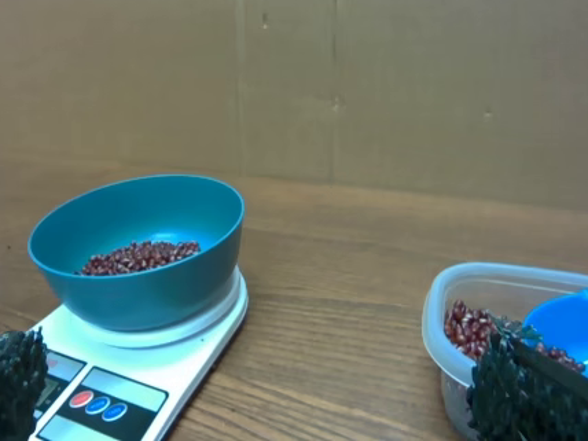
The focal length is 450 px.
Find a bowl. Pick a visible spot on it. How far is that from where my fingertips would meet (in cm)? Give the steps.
Where the fingertips would meet: at (264, 355), depth ≈ 9.5 cm
Bowl: at (164, 208), depth ≈ 43.6 cm
Forward = object depth − fingertip depth = 43.6 − 9.5 = 34.1 cm
Right of the fingertips ≈ -9.9 cm
Down from the fingertips ≈ -1.9 cm
Straight-line distance = √(forward² + right² + down²) = √(34.1² + (-9.9)² + (-1.9)²) = 35.6 cm
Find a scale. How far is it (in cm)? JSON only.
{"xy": [124, 377], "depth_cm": 31.2}
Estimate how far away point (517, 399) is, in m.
0.081
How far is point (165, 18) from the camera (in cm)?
66.2
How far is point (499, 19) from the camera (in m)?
0.507
